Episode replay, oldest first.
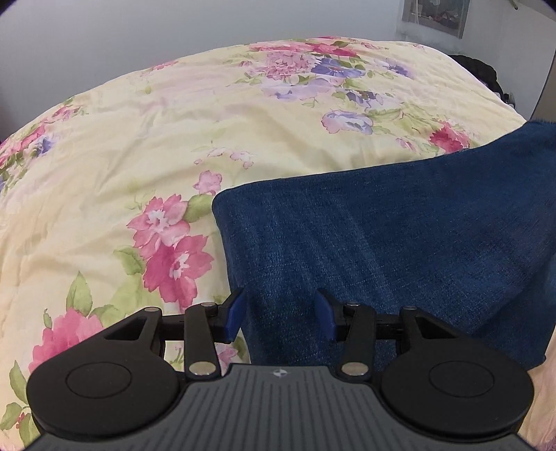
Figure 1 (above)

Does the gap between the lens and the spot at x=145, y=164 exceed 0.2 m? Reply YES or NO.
YES
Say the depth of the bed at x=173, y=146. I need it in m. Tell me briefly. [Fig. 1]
Looks like 0.309 m.
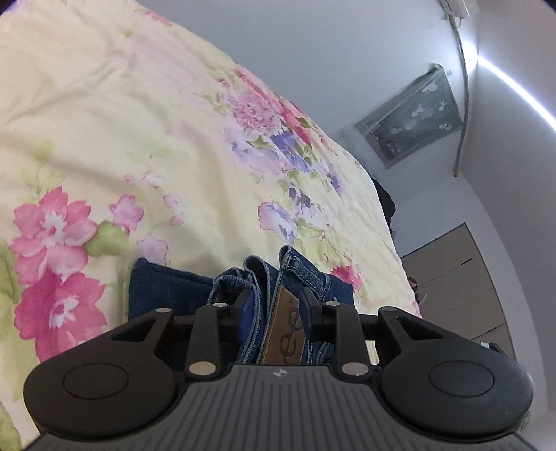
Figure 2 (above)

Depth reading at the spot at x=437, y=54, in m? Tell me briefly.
Estimated at 1.450 m.
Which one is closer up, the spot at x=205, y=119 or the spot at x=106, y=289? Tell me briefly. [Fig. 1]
Looks like the spot at x=106, y=289.
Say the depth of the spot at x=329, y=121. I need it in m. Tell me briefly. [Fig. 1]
0.325 m.
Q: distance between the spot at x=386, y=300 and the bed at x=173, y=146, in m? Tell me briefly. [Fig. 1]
Looks like 0.305 m.
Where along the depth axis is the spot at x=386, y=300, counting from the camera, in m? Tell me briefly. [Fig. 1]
Roughly 0.180 m.
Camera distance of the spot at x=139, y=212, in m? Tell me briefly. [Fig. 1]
Depth: 0.250 m.
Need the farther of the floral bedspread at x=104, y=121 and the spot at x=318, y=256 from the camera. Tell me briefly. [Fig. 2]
Looks like the spot at x=318, y=256.
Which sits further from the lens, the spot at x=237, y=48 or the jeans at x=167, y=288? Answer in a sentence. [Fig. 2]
The spot at x=237, y=48 sits farther back.
